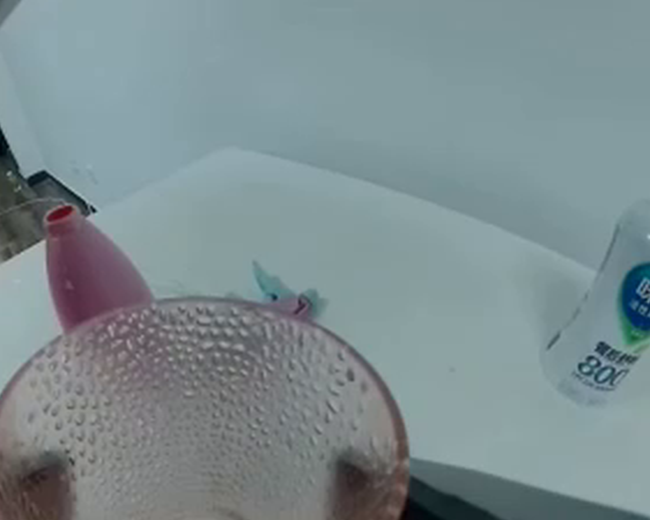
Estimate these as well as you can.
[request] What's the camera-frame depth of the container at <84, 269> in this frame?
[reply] 20.4 cm
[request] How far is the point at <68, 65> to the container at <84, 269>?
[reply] 150.2 cm
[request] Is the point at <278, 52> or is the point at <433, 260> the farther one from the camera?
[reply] the point at <278, 52>
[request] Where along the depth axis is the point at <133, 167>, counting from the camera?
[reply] 117.0 cm
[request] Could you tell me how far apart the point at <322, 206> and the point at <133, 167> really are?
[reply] 102.0 cm
